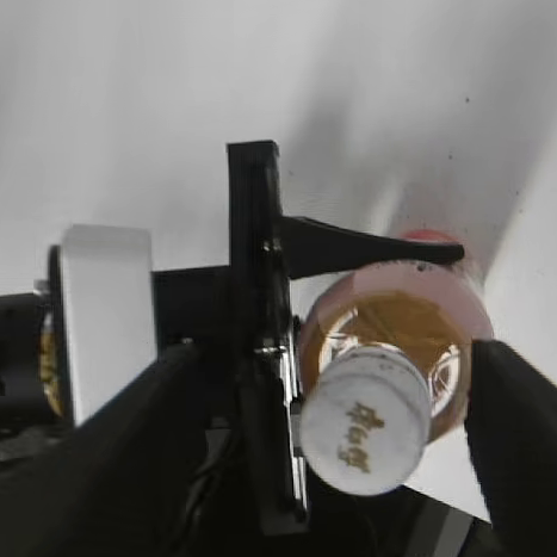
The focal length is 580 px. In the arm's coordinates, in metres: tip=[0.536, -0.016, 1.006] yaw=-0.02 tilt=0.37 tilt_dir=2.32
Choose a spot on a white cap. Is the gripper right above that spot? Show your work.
White cap: pixel (366, 414)
Spot straight below the gripper: (336, 386)
Offset right in the picture ~ 0.007 m
Offset up in the picture ~ -0.005 m
Picture right, in the arm's axes = (cos(yaw), sin(yaw)) = (cos(-0.02), sin(-0.02)) = (1.000, -0.020)
Picture up, in the arm's axes = (-sin(yaw), cos(yaw)) = (0.020, 1.000)
Move = offset right * picture right + offset up * picture up = 0.007 * (1.000, -0.020) + (-0.005) * (0.020, 1.000) = (0.007, -0.005) m
New position = tip + move = (0.536, -0.016) + (0.007, -0.005) = (0.543, -0.021) m
Length of the move = sqrt(0.007**2 + (-0.005)**2) = 0.009 m
Lined up (within 0.02 m)? 0.009 < 0.02, so yes
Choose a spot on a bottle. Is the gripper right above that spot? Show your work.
Bottle: pixel (406, 388)
Spot straight below the gripper: (336, 386)
Offset right in the picture ~ 0.014 m
Offset up in the picture ~ 0.000 m
Picture right, in the arm's axes = (cos(yaw), sin(yaw)) = (cos(-0.02), sin(-0.02)) = (1.000, -0.020)
Picture up, in the arm's axes = (-sin(yaw), cos(yaw)) = (0.020, 1.000)
Move = offset right * picture right + offset up * picture up = 0.014 * (1.000, -0.020) + 0.000 * (0.020, 1.000) = (0.014, 0.000) m
New position = tip + move = (0.536, -0.016) + (0.014, 0.000) = (0.550, -0.016) m
Length of the move = sqrt(0.014**2 + 0.000**2) = 0.014 m
Lined up (within 0.02 m)? 0.014 < 0.02, so yes
